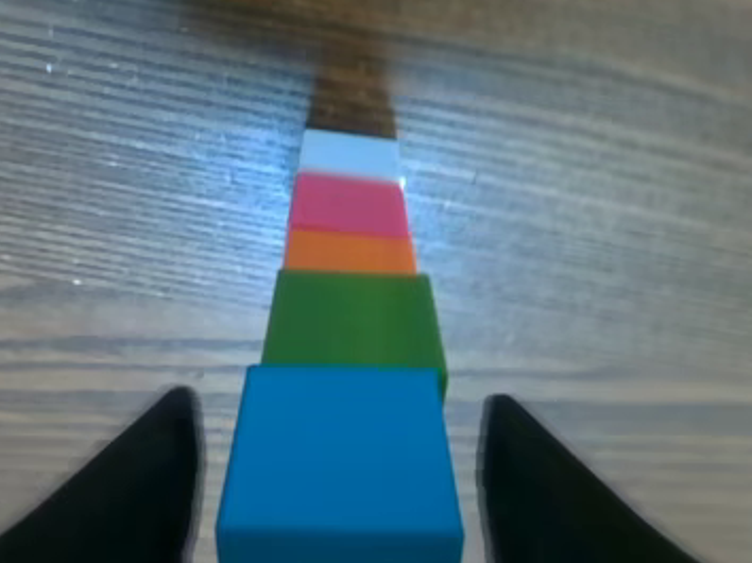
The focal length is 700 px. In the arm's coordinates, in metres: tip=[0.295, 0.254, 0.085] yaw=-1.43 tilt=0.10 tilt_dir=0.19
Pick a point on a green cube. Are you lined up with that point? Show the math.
Green cube: at (355, 323)
Where the gripper would land: (345, 181)
Offset right in the image: about 0.003 m
Offset up in the image: about 0.011 m, ignoring height (the point only appears below the landing spot because of the viewpoint)
Image right, in the arm's axes = (cos(yaw), sin(yaw)) = (cos(-1.43), sin(-1.43)) = (0.140, -0.990)
Image up, in the arm's axes = (-sin(yaw), cos(yaw)) = (0.990, 0.140)
Move = offset right * image right + offset up * image up = 0.003 * (0.140, -0.990) + 0.011 * (0.990, 0.140) = (0.011, -0.001) m
Goal = tip + move = (0.295, 0.254) + (0.011, -0.001) = (0.306, 0.253) m
Distance to move = sqrt(0.011^2 + (-0.001)^2) = 0.011 m
Lined up (within 0.02 m)? 0.011 < 0.02, so yes
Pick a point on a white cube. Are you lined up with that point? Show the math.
White cube: at (351, 156)
Where the gripper would land: (345, 181)
Offset right in the image: about 0.001 m
Offset up in the image: about 0.013 m
Image right, in the arm's axes = (cos(yaw), sin(yaw)) = (cos(-1.43), sin(-1.43)) = (0.140, -0.990)
Image up, in the arm's axes = (-sin(yaw), cos(yaw)) = (0.990, 0.140)
Move = offset right * image right + offset up * image up = 0.001 * (0.140, -0.990) + 0.013 * (0.990, 0.140) = (0.013, 0.001) m
Goal = tip + move = (0.295, 0.254) + (0.013, 0.001) = (0.308, 0.255) m
Distance to move = sqrt(0.013^2 + 0.001^2) = 0.013 m
Lined up (within 0.02 m)? 0.013 < 0.02, so yes
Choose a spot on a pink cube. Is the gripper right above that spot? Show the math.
Pink cube: at (349, 205)
Where the gripper would land: (345, 181)
Offset right in the image: about 0.001 m
Offset up in the image: about 0.013 m, ignoring height (the point only appears below the landing spot because of the viewpoint)
Image right, in the arm's axes = (cos(yaw), sin(yaw)) = (cos(-1.43), sin(-1.43)) = (0.140, -0.990)
Image up, in the arm's axes = (-sin(yaw), cos(yaw)) = (0.990, 0.140)
Move = offset right * image right + offset up * image up = 0.001 * (0.140, -0.990) + 0.013 * (0.990, 0.140) = (0.013, 0.001) m
Goal = tip + move = (0.295, 0.254) + (0.013, 0.001) = (0.308, 0.255) m
Distance to move = sqrt(0.013^2 + 0.001^2) = 0.013 m
Lined up (within 0.02 m)? 0.013 < 0.02, so yes
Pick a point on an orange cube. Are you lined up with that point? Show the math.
Orange cube: at (349, 256)
Where the gripper would land: (345, 181)
Offset right in the image: about 0.001 m
Offset up in the image: about 0.012 m, ignoring height (the point only appears below the landing spot because of the viewpoint)
Image right, in the arm's axes = (cos(yaw), sin(yaw)) = (cos(-1.43), sin(-1.43)) = (0.140, -0.990)
Image up, in the arm's axes = (-sin(yaw), cos(yaw)) = (0.990, 0.140)
Move = offset right * image right + offset up * image up = 0.001 * (0.140, -0.990) + 0.012 * (0.990, 0.140) = (0.012, 0.001) m
Goal = tip + move = (0.295, 0.254) + (0.012, 0.001) = (0.307, 0.255) m
Distance to move = sqrt(0.012^2 + 0.001^2) = 0.012 m
Lined up (within 0.02 m)? 0.012 < 0.02, so yes
